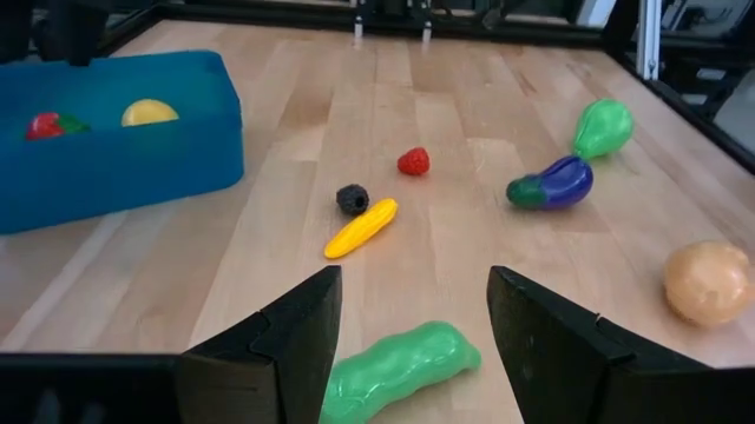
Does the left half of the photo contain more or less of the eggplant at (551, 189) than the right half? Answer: less
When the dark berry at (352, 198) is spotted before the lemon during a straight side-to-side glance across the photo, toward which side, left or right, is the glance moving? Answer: left
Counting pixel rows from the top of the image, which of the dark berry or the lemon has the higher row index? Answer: the dark berry
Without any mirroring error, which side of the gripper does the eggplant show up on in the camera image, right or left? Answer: right
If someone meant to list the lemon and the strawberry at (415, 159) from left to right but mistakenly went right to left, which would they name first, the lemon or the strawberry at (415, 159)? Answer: the strawberry
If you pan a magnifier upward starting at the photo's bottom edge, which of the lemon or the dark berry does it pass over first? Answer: the dark berry
